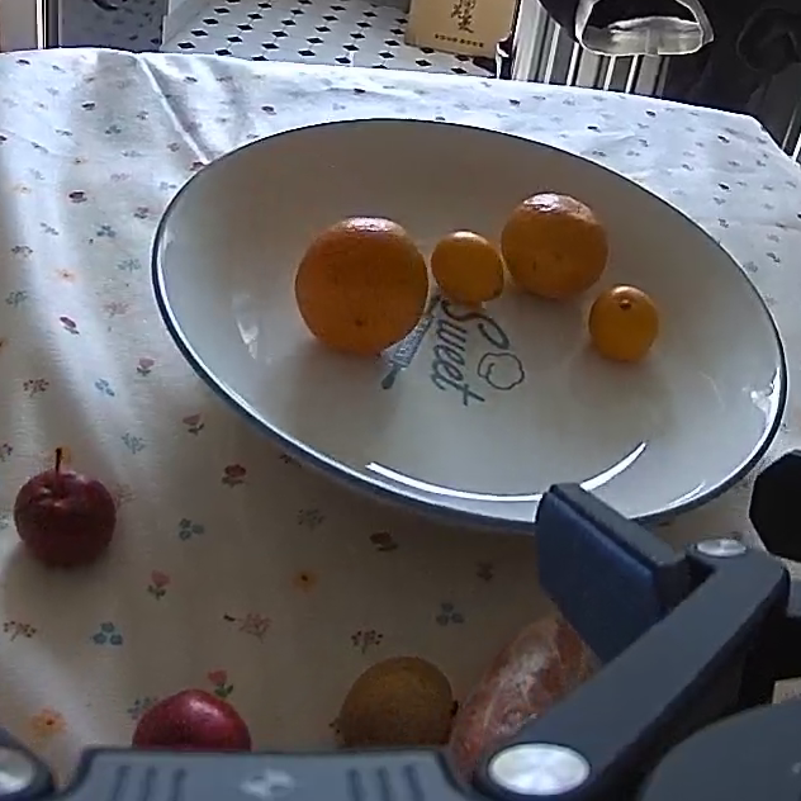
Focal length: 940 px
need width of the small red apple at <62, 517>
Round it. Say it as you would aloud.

three centimetres

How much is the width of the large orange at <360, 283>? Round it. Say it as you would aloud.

four centimetres

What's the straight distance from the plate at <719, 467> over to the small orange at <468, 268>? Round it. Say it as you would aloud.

twelve centimetres

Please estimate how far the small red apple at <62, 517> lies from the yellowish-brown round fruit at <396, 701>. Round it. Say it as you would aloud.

nine centimetres

